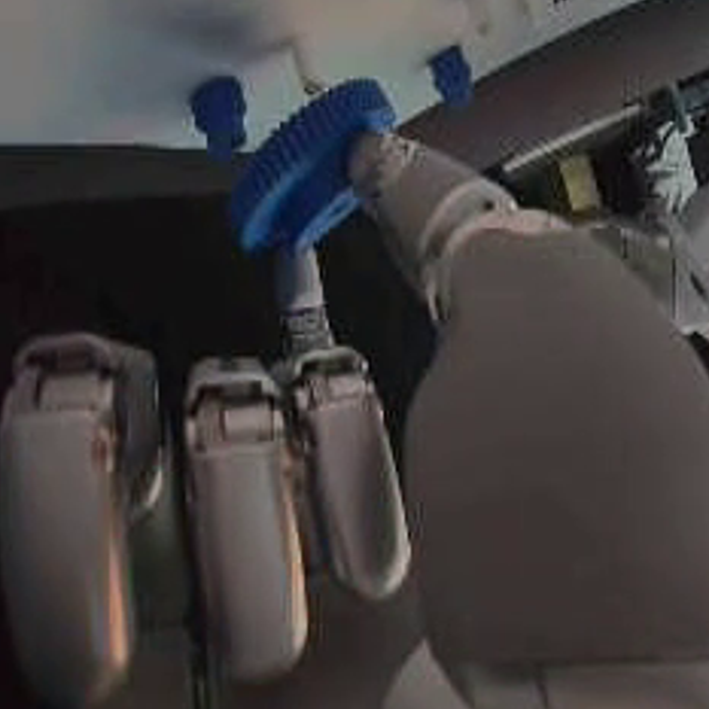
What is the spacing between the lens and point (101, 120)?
5.35 inches

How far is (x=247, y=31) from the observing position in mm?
130

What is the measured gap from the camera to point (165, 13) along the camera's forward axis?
104 mm

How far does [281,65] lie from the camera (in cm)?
15.9

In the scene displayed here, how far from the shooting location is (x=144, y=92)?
135 millimetres

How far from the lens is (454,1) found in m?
0.151

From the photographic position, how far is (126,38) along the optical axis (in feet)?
0.343

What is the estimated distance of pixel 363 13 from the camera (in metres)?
0.143
